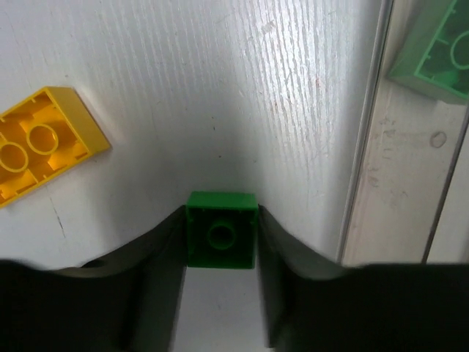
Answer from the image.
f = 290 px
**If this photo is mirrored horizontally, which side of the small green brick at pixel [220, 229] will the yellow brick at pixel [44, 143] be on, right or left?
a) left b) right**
b

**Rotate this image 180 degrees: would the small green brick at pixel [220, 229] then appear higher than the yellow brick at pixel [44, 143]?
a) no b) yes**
b

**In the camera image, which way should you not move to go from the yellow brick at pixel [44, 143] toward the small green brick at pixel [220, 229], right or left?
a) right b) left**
b

